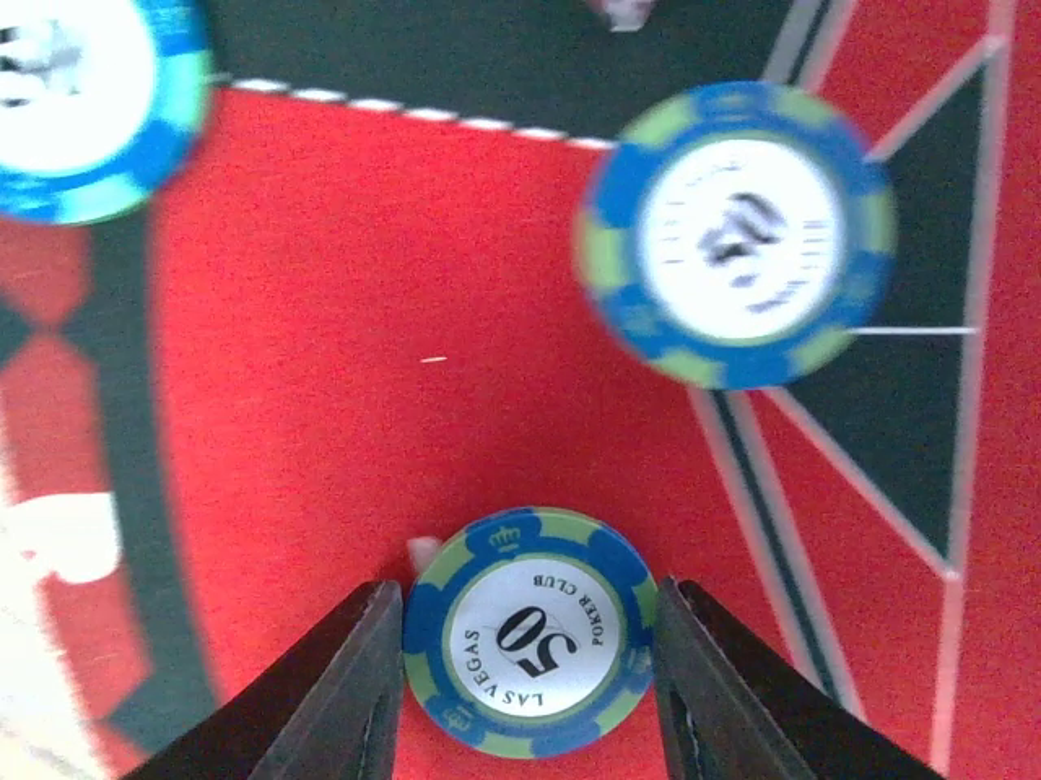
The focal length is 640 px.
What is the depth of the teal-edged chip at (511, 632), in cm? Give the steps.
True span ≈ 3.7 cm
Endpoints: (405, 626), (651, 640)
Apparent span = √((651 − 405)² + (640 − 626)²) = 246 px
Depth = focal length × true span ÷ apparent span = 640 × 3.7 ÷ 246 = 9.6 cm
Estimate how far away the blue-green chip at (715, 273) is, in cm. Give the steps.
True span ≈ 4.1 cm
Endpoints: (657, 369), (821, 101)
Apparent span = √((821 − 657)² + (369 − 101)²) = 314 px
Depth = focal length × true span ÷ apparent span = 640 × 4.1 ÷ 314 = 8.4 cm
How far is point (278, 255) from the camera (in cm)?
8.8
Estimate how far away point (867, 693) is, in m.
0.105
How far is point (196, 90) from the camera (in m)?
0.082
